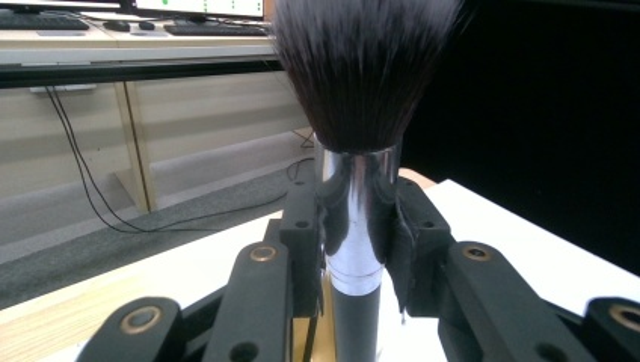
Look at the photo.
### How far away does the spot at (201, 166) sit from the point where this was shot?
1.663 metres

### I'd like the distance from the camera to the spot at (41, 21).
1.133 metres

### How much farther into the scene does the spot at (91, 147) lie than the spot at (340, 49)?
1.116 metres

### Which is the more distant of the spot at (101, 116) and the spot at (123, 79)?
The spot at (101, 116)

